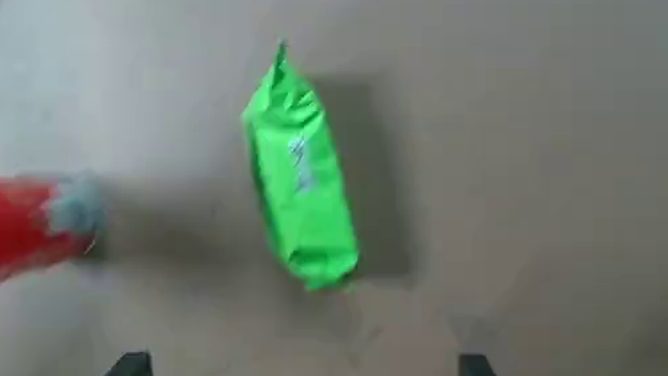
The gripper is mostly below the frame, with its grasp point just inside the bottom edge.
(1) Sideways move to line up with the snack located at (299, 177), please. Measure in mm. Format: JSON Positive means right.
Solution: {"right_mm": -10}
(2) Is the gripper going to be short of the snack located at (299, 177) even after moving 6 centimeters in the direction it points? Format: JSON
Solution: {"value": true}
